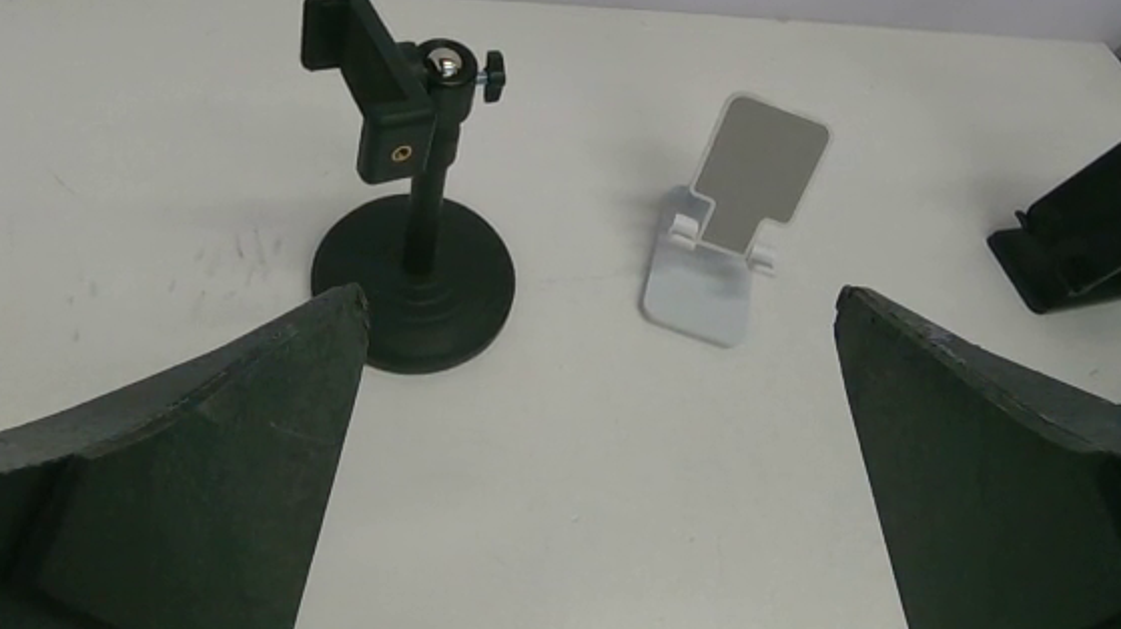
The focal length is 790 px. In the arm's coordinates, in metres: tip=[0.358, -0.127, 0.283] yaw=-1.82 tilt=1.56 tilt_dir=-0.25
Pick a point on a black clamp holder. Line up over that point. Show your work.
Black clamp holder: pixel (432, 267)
Spot straight below the gripper: (455, 616)
Error right in the image ≈ -0.036 m
Error up in the image ≈ 0.166 m
Image right, in the arm's axes = (cos(yaw), sin(yaw)) = (cos(-1.82), sin(-1.82)) = (-0.247, -0.969)
Image up, in the arm's axes = (-sin(yaw), cos(yaw)) = (0.969, -0.247)
Move = error right · image right + error up · image up = -0.036 · (-0.247, -0.969) + 0.166 · (0.969, -0.247) = (0.170, -0.006) m
Goal = tip + move = (0.358, -0.127) + (0.170, -0.006) = (0.528, -0.133) m
Distance to move = √(0.170² + (-0.006)²) = 0.170 m
Lined up to begin with (within 0.02 m)? 0.170 ≥ 0.02, so no
